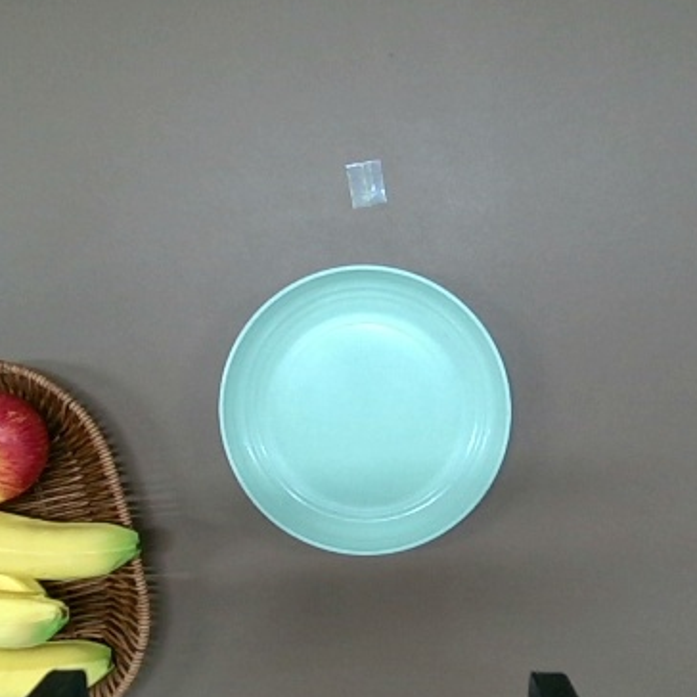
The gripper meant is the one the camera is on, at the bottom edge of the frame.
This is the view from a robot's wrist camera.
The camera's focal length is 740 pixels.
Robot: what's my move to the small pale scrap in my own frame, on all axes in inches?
Right: 0.6 inches; up: 7.1 inches; forward: 14.1 inches.
